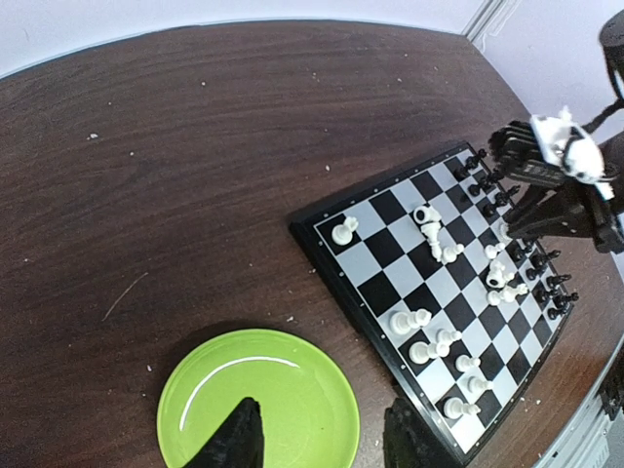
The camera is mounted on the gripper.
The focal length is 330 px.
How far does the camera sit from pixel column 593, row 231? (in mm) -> 182 mm.
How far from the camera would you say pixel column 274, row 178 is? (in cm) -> 31.2 cm.
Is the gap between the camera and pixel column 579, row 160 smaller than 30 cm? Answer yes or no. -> Yes.
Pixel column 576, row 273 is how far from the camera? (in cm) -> 40.6 cm.
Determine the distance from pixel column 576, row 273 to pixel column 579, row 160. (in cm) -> 34.9 cm.
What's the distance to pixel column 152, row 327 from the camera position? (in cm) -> 22.9 cm.
